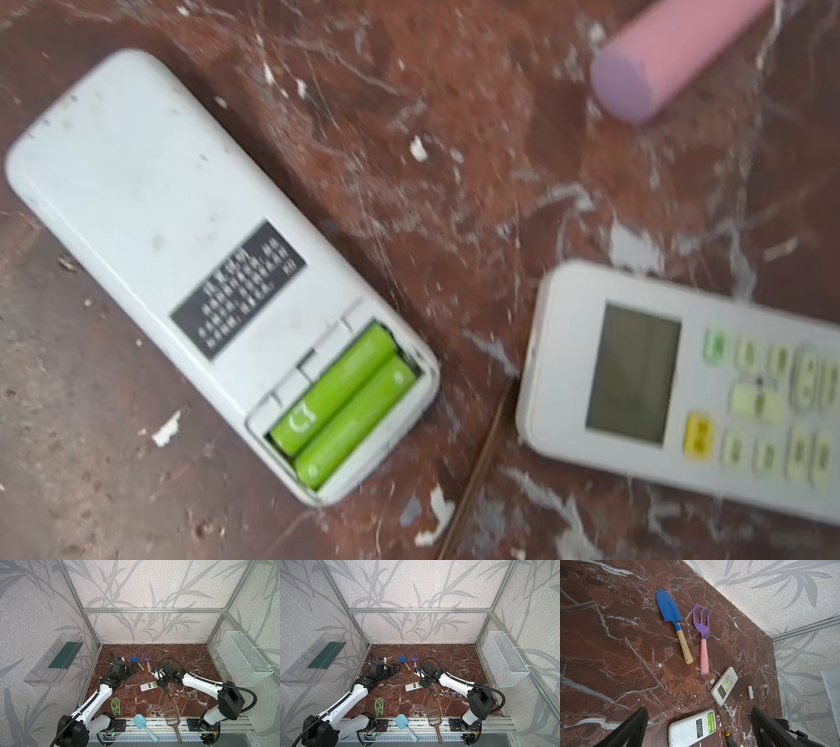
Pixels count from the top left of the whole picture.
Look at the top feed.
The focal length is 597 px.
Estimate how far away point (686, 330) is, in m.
0.18
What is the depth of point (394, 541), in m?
0.18
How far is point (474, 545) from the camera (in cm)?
18.7
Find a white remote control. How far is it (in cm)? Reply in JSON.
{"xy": [186, 243], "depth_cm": 16.9}
